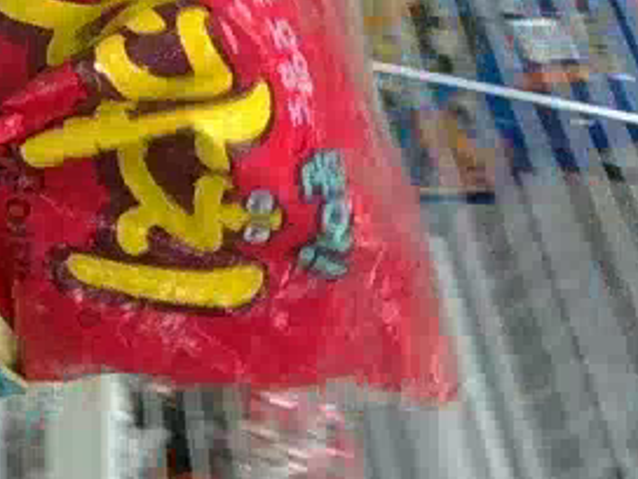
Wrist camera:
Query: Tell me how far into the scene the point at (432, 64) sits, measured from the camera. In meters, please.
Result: 0.492 meters
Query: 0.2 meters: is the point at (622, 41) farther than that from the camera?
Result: yes
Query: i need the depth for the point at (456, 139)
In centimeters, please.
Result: 48.3 centimeters
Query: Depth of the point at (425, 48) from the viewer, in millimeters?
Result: 495 millimeters
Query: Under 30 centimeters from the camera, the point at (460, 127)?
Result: no
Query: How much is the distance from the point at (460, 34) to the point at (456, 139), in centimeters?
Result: 5.6 centimeters
